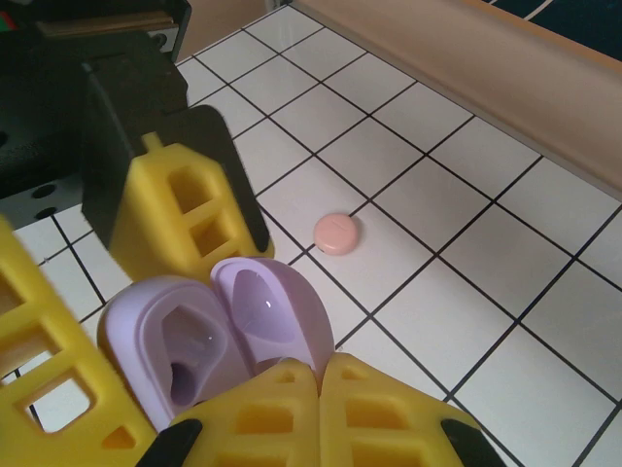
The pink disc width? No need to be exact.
For the pink disc, the width is 0.05 m.
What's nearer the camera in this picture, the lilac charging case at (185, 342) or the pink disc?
Between the lilac charging case at (185, 342) and the pink disc, the one that comes first in depth is the lilac charging case.
